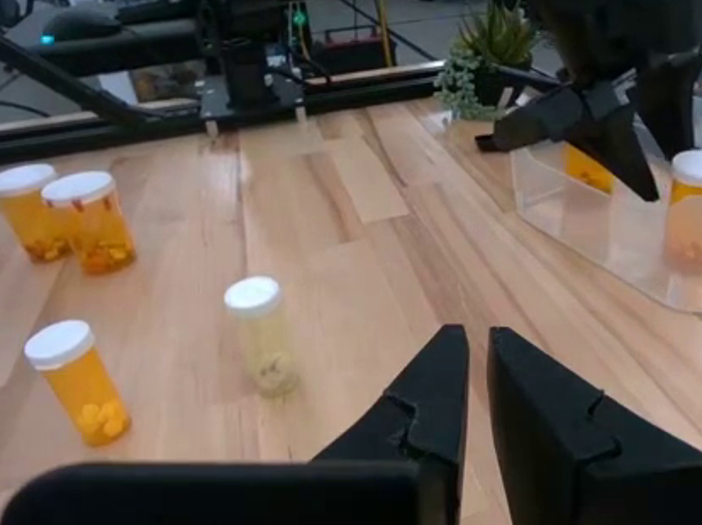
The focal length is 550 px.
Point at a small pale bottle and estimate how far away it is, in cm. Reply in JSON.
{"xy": [255, 293], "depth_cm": 27.6}
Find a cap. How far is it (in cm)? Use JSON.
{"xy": [21, 180], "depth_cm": 41.0}
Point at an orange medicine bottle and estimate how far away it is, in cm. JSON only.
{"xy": [58, 349], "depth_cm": 24.7}
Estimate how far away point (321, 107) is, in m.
0.727
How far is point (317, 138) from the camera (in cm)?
64.8
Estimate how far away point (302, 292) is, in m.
0.382
